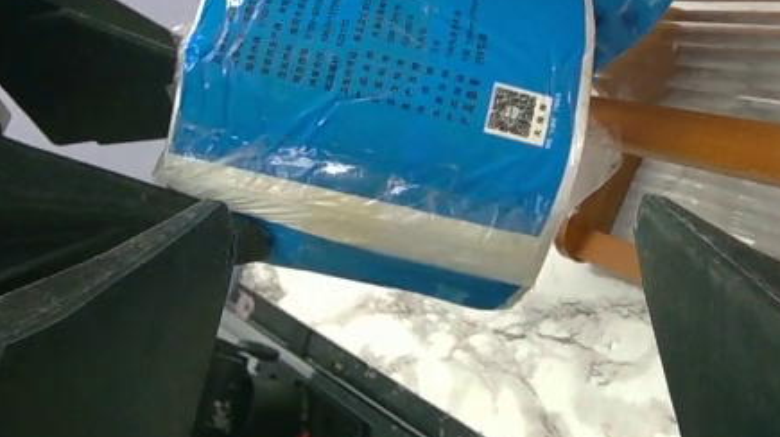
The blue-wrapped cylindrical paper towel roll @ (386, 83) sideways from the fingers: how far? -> For the blue-wrapped cylindrical paper towel roll @ (386, 83): 1.1 cm left.
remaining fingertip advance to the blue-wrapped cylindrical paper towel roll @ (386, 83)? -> 3.6 cm along the approach axis.
